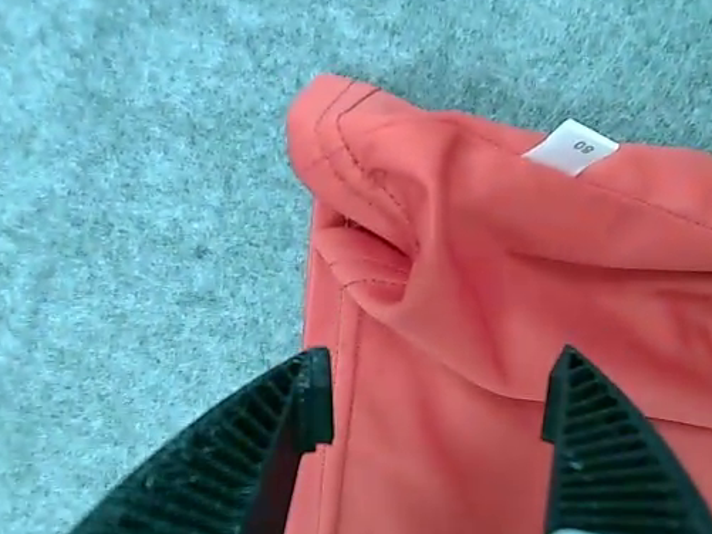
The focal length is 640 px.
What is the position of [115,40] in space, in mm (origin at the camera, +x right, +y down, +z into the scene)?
(-65, -61, 174)

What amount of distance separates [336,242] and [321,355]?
56 millimetres

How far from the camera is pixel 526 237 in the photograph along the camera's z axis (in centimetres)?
16.9

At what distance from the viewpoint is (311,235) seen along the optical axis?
19.1 cm

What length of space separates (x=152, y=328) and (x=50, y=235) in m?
0.039

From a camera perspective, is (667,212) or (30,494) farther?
(30,494)

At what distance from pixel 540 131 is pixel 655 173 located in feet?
0.115

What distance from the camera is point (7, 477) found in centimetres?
20.5

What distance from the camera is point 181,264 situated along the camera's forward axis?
192mm

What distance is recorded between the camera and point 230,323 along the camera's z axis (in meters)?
0.197

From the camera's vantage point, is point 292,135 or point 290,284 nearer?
point 292,135

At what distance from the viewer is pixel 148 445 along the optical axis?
206mm

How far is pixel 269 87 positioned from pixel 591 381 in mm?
118

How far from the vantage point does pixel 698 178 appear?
0.174 m

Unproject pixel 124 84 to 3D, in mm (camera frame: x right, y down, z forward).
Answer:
(-64, -50, 177)

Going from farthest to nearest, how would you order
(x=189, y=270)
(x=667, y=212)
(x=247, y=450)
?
1. (x=189, y=270)
2. (x=667, y=212)
3. (x=247, y=450)

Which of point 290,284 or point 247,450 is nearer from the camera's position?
point 247,450

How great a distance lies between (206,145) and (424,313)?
3.06 inches

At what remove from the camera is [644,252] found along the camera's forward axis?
0.171 metres

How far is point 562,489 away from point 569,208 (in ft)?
0.304

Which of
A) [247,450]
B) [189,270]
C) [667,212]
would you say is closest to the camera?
[247,450]

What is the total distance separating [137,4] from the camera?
173 millimetres

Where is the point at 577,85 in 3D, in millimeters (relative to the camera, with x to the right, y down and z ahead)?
(64, -53, 188)
